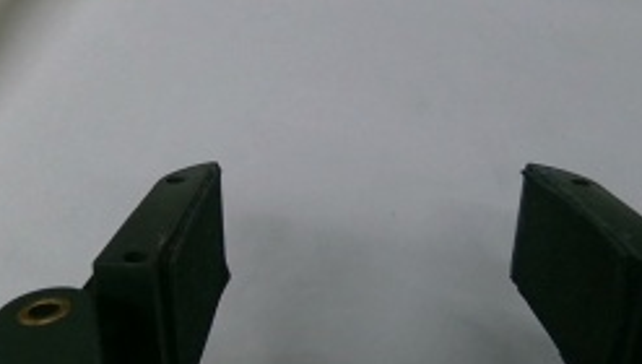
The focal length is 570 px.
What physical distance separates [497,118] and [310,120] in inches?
1.98

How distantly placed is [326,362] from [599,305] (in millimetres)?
58

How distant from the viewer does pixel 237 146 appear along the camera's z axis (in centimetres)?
15.2

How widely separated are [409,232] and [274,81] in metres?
0.063

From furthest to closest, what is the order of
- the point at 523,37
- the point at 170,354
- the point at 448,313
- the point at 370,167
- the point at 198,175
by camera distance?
the point at 523,37
the point at 370,167
the point at 448,313
the point at 198,175
the point at 170,354

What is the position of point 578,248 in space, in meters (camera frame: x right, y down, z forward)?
(0.036, 0.009, 0.079)

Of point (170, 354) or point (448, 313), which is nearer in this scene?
point (170, 354)

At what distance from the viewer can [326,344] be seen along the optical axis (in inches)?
4.64

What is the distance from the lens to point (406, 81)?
16.2 centimetres

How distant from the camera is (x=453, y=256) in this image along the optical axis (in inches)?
5.04

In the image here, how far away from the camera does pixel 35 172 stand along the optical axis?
0.152 m

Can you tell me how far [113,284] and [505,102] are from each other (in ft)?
0.392

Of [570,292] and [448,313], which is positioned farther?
[448,313]

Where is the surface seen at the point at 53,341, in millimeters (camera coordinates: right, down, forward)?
(-29, 17, 61)

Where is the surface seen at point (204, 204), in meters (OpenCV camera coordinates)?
(-0.018, 0.003, 0.086)

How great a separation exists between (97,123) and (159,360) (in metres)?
0.107

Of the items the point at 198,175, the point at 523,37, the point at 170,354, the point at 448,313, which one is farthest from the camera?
the point at 523,37

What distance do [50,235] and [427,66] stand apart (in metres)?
0.111

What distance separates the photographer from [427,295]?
0.123 m

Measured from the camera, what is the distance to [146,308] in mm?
69

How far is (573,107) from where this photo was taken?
0.498 ft

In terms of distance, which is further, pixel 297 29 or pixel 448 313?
pixel 297 29

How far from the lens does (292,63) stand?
0.169m
